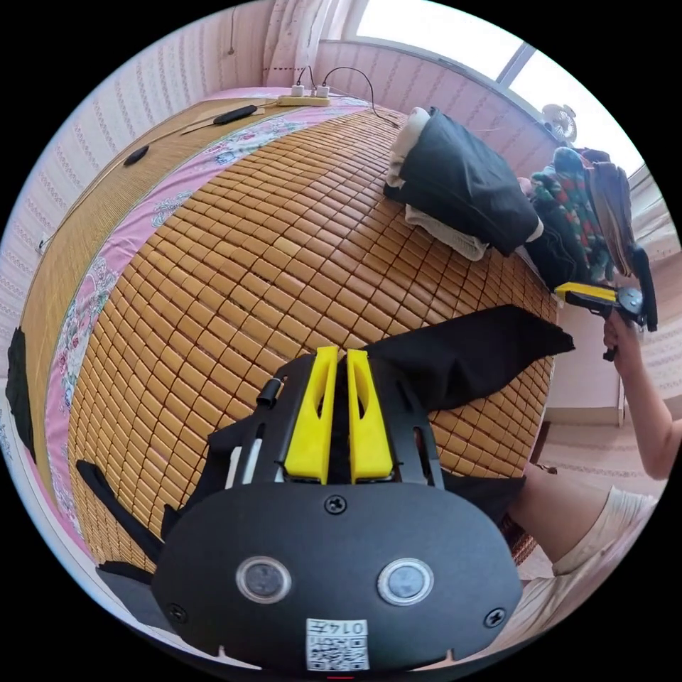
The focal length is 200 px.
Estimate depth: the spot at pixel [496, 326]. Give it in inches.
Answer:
~12.7 in
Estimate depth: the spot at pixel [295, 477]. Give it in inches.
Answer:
~2.4 in
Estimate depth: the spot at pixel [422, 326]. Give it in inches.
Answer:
~12.8 in
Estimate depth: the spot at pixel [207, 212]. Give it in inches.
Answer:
~11.6 in
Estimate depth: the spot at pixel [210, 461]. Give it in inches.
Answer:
~8.6 in
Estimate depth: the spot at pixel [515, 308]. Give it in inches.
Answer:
~13.4 in
